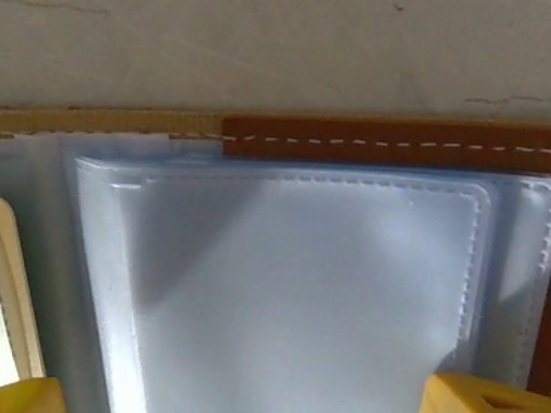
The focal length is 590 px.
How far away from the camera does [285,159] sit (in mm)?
85

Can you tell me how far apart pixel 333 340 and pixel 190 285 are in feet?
0.079

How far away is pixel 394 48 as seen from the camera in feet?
0.262

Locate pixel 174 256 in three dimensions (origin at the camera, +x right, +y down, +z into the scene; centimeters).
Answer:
(-1.6, 0.8, 9.0)

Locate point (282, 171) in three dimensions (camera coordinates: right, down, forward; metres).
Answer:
(0.001, -0.005, 0.084)

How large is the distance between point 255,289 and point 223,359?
0.015 meters

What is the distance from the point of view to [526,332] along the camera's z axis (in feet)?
0.300

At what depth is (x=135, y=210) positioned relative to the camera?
87mm

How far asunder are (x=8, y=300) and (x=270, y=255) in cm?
4.4

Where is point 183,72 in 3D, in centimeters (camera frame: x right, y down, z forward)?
(-1.4, -2.0, 8.5)

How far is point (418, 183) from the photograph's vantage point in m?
0.082

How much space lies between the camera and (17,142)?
3.47 inches

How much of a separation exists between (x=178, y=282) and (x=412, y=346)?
3.7 cm

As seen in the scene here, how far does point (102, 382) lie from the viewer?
0.345ft

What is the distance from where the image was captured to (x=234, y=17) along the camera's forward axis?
8.1cm

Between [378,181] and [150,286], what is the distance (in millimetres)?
39

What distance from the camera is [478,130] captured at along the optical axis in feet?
0.268

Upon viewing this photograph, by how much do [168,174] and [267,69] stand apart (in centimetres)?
2.1
